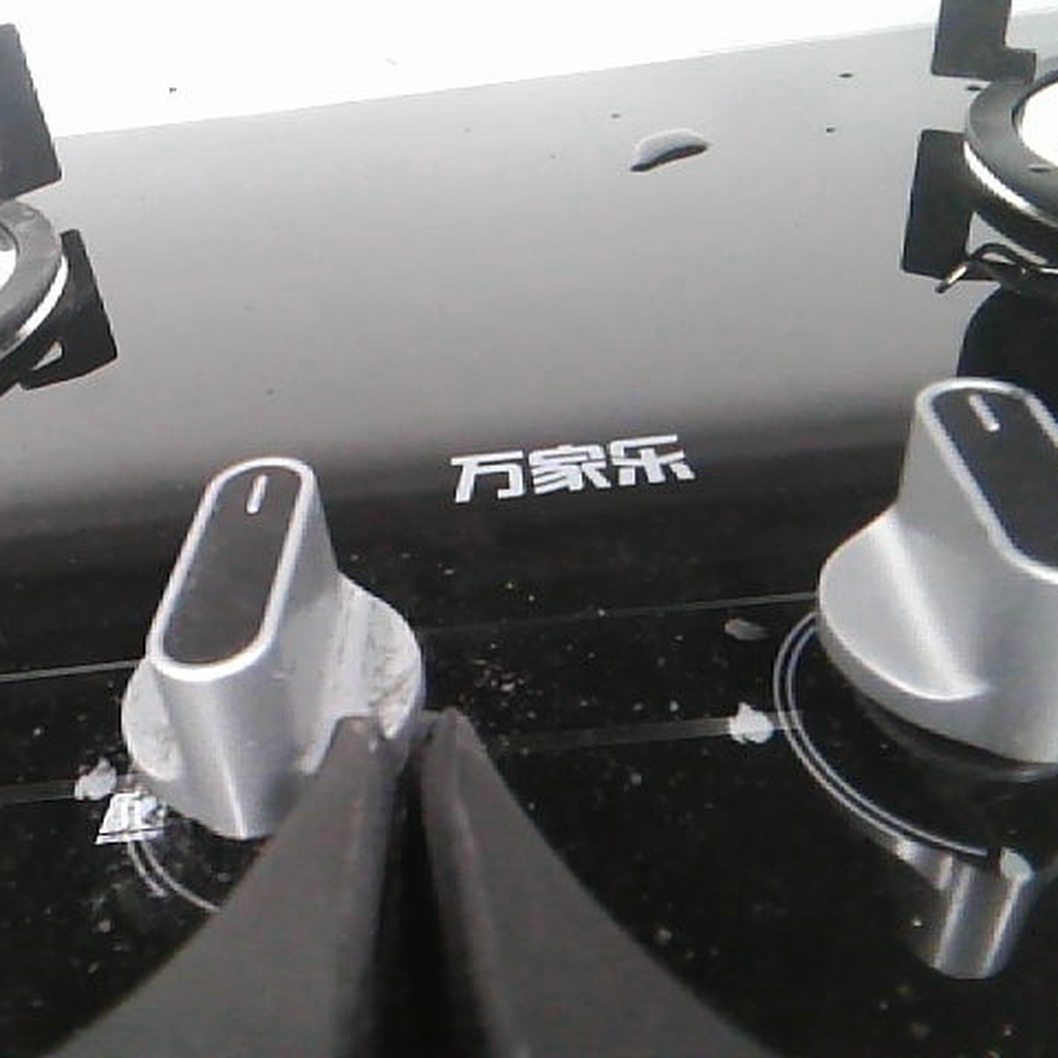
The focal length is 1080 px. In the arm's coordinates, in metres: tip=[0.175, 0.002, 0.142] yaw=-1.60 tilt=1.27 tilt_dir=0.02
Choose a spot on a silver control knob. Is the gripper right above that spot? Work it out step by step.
Silver control knob: pixel (261, 640)
Where the gripper would land: (432, 973)
Gap right in the image ≈ -0.017 m
Gap up in the image ≈ 0.020 m
Image right, in the arm's axes = (cos(yaw), sin(yaw)) = (cos(-1.60), sin(-1.60)) = (-0.029, -1.000)
Image up, in the arm's axes = (-sin(yaw), cos(yaw)) = (1.000, -0.029)
Move = gap right · image right + gap up · image up = -0.017 · (-0.029, -1.000) + 0.020 · (1.000, -0.029) = (0.020, 0.016) m
New position = tip + move = (0.175, 0.002) + (0.020, 0.016) = (0.195, 0.018) m
Distance to move = √(0.020² + 0.016²) = 0.026 m
Lined up (within 0.02 m)? 0.026 ≥ 0.02, so no
